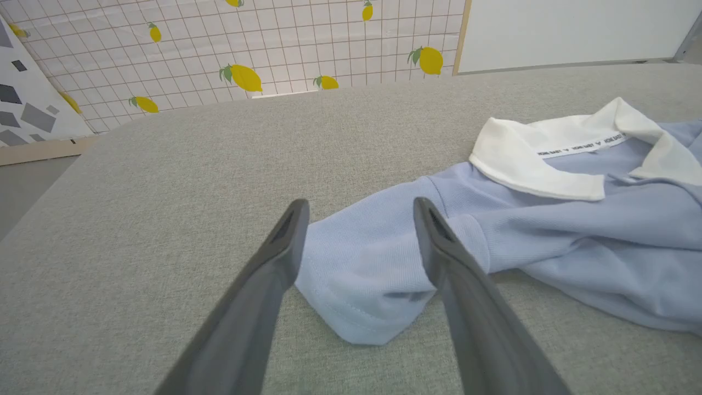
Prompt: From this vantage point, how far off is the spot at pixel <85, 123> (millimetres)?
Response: I'd say 853 mm.

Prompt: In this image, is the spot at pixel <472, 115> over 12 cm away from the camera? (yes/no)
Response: yes

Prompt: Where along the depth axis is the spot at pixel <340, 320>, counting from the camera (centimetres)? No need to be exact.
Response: Looks like 14 cm.

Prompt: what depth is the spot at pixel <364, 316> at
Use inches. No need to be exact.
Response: Somewhere near 6 in.

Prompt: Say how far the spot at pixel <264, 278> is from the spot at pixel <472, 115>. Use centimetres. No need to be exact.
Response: Roughly 30 cm in a straight line.

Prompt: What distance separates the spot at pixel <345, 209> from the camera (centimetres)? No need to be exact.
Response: Estimated at 20 cm.

